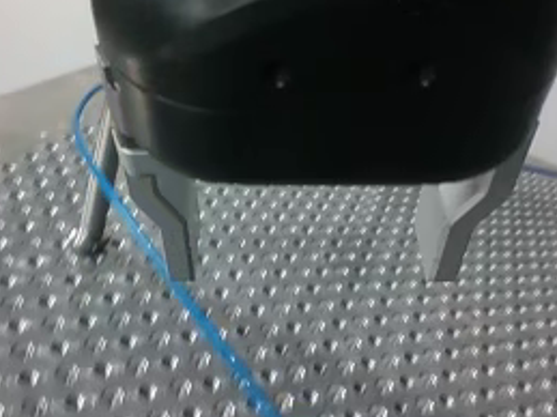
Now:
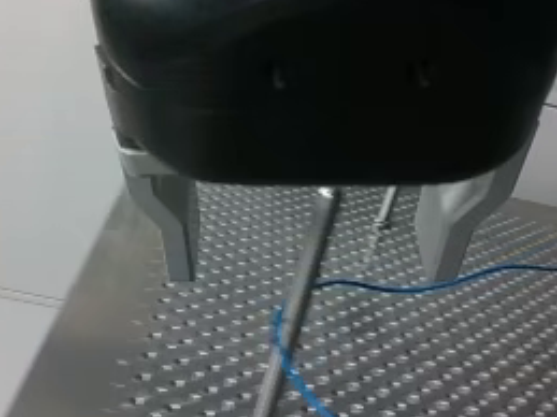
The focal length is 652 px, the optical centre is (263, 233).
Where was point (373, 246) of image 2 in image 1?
hidden
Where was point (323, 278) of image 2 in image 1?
hidden
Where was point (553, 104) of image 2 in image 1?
out of view
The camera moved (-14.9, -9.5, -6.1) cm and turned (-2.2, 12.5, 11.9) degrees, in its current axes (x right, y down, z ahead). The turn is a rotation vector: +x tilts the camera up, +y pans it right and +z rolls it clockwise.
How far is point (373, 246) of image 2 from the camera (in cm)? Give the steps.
Match in image 1: hidden, so can't triangulate
Depth ≈ 60.5 cm
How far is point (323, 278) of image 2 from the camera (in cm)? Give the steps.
Match in image 1: hidden, so can't triangulate
Depth ≈ 53.2 cm
